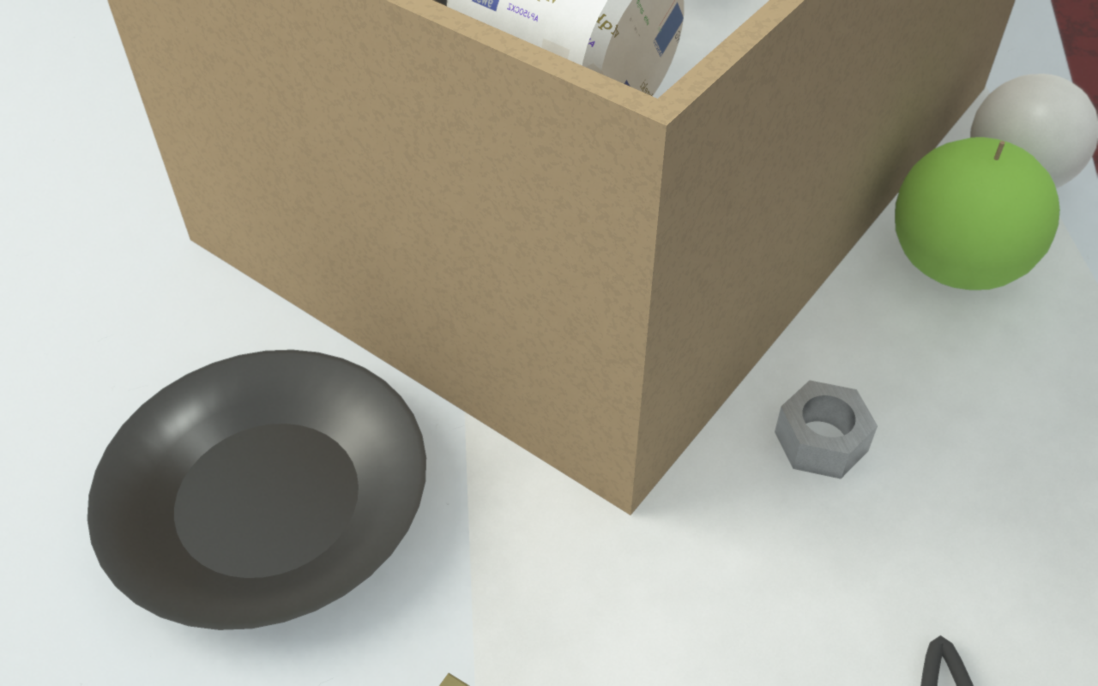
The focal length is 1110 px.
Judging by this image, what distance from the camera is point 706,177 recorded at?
15.08 inches

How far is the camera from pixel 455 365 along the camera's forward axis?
517 millimetres

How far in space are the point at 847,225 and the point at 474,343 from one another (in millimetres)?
219

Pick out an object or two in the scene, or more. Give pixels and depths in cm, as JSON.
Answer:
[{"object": "ball", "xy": [1042, 122], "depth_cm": 59.4}, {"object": "plate", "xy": [256, 490], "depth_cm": 50.8}]

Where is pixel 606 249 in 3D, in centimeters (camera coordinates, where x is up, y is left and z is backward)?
(3.3, -2.0, -39.2)

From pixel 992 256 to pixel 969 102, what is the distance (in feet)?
0.610

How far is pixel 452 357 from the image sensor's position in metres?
0.514

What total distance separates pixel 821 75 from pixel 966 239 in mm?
159

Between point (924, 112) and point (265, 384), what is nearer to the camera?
point (265, 384)

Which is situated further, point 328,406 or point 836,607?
point 328,406

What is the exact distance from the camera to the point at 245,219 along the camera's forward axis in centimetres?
56.1

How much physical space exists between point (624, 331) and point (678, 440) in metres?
0.110

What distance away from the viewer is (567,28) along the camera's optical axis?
0.454 meters

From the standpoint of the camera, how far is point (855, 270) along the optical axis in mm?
603

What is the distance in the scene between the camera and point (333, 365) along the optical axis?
536 millimetres

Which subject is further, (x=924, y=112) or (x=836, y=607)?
(x=924, y=112)

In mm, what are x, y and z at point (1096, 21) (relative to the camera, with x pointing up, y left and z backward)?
(573, -977, -1974)

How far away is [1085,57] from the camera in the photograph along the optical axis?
1.903 meters
